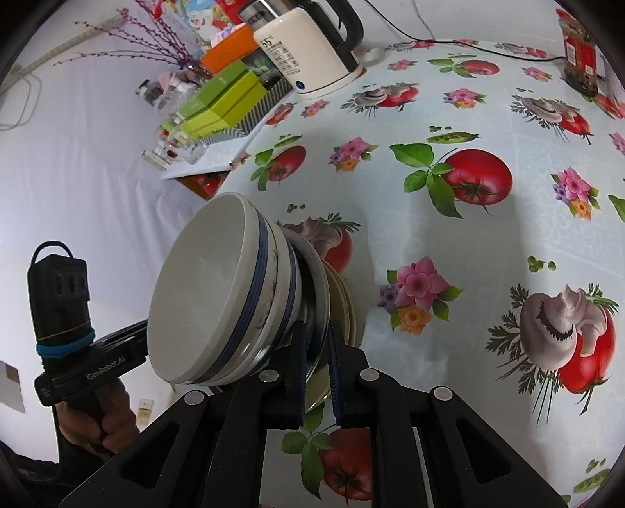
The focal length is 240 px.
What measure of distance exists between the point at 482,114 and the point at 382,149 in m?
0.131

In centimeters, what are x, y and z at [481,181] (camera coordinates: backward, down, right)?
(-15.8, -7.2, 14.4)

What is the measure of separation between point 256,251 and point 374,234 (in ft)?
0.421

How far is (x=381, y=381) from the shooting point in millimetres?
71

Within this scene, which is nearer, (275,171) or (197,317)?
(197,317)

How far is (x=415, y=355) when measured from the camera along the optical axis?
5.67 inches

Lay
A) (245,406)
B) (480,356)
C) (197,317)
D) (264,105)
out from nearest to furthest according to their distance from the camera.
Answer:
1. (245,406)
2. (480,356)
3. (197,317)
4. (264,105)

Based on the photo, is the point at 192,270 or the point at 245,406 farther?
the point at 192,270

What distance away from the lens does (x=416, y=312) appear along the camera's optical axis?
155mm

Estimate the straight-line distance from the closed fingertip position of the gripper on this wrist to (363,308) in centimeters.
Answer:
6.2

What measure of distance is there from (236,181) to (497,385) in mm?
427

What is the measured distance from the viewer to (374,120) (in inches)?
10.08

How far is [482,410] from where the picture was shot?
0.103 meters

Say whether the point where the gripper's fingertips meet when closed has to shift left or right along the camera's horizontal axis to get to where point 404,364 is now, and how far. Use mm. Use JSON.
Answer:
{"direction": "right", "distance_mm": 62}

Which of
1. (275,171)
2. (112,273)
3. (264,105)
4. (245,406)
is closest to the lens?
(245,406)

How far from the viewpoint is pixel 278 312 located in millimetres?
104

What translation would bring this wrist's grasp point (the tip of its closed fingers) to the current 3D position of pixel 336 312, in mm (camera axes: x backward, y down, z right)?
(-28, -6, 15)

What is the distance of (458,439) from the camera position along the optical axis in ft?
0.144

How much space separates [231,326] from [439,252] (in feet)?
0.491

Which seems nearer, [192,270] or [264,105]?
[192,270]

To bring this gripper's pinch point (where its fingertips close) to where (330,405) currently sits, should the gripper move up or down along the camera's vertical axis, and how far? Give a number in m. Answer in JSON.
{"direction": "down", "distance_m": 0.070}

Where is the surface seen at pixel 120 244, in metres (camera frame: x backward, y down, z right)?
(-0.846, -0.097, -0.883)

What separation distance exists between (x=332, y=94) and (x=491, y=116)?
275 mm

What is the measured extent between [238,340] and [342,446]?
12.6 cm

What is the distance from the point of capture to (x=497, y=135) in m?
0.158

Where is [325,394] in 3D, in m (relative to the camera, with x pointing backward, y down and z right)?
(-0.144, 0.085, 0.009)

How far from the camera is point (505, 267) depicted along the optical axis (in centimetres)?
12.8
